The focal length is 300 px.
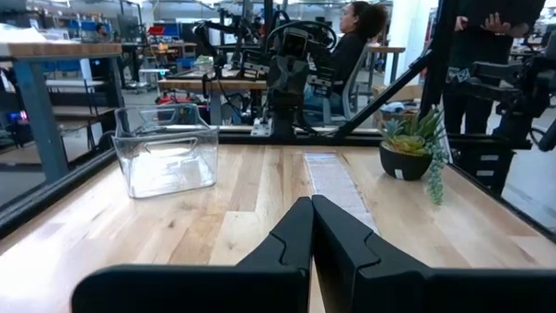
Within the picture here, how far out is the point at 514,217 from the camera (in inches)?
16.90

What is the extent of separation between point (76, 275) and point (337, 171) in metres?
0.437

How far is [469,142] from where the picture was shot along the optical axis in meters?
0.705

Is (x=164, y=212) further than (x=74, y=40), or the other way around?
(x=74, y=40)

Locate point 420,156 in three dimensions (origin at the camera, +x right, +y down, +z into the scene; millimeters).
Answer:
(258, -1, 533)

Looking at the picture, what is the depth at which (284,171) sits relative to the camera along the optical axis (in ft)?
1.941

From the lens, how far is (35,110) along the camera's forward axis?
1451 millimetres

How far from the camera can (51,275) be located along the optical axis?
329 mm

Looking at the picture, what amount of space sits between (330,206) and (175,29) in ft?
14.574

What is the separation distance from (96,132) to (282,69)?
77.01 inches

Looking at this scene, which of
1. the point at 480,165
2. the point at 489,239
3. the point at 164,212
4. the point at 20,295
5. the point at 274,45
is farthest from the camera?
the point at 480,165

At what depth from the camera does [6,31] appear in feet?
5.512

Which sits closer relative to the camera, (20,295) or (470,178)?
(20,295)

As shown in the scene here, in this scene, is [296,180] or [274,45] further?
[274,45]

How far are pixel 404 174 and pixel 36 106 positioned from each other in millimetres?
1682

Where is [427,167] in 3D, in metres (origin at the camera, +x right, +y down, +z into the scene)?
(0.281, 0.020, 0.550)

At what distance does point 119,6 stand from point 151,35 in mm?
455

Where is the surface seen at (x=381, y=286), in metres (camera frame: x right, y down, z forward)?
(0.018, 0.023, 0.051)

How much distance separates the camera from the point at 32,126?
57.97 inches

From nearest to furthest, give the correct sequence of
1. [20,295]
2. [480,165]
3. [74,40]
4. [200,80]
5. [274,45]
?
[20,295]
[274,45]
[480,165]
[74,40]
[200,80]

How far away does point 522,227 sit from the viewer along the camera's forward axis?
1.327 feet

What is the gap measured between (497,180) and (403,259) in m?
0.867

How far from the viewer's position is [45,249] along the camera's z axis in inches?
14.56
